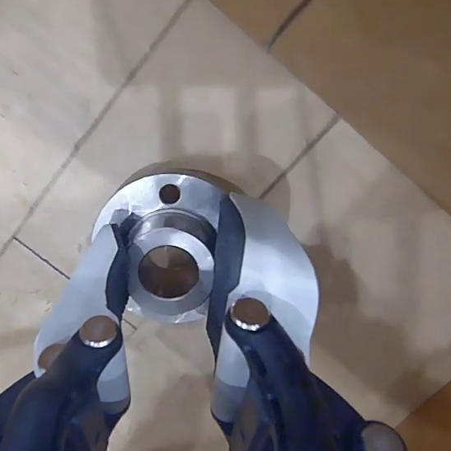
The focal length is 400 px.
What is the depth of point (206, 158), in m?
0.143
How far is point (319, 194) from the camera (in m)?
0.143
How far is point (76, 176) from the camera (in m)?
0.147
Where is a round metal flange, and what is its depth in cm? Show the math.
Position in the image: (167, 266)
Edge pixels: (138, 313), (174, 170)
Apparent span = √((174 − 138)² + (313 − 170)²) = 147 px
Physical span ≈ 4.7 cm
Depth = focal length × physical span ÷ apparent span = 400 × 4.7 ÷ 147 = 12.8 cm
